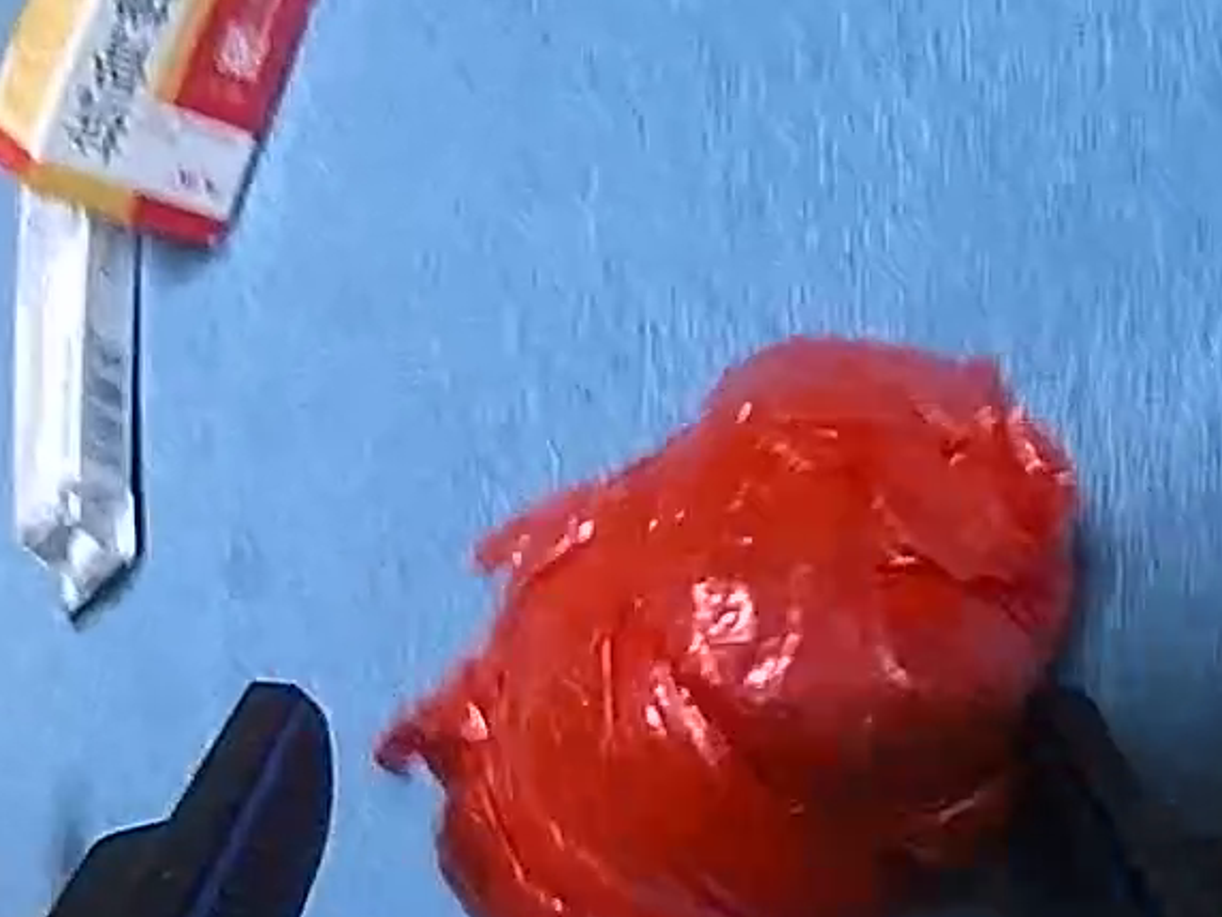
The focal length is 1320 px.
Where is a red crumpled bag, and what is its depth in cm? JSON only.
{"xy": [763, 667], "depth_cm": 10.8}
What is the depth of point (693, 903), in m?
0.114
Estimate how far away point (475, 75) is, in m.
0.222
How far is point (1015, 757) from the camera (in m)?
0.113
